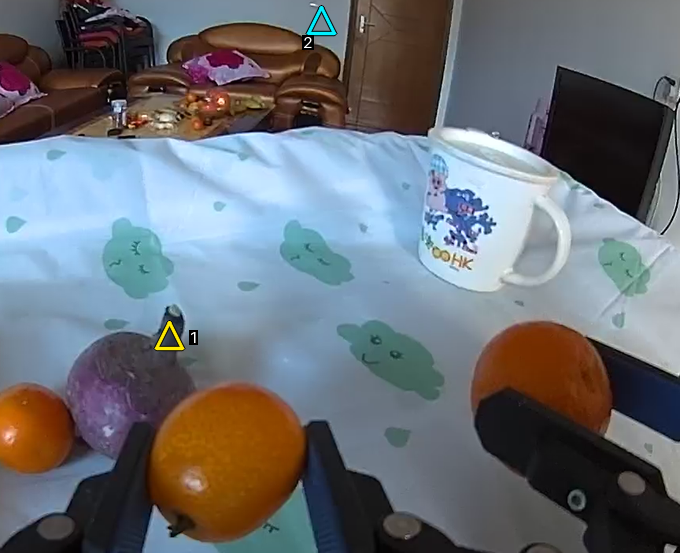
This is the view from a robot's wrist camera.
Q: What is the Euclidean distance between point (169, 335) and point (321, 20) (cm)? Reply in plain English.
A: Roughly 419.5cm.
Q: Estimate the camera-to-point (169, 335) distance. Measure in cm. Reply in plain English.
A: About 16.2cm.
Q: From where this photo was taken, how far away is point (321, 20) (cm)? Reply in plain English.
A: About 372.6cm.
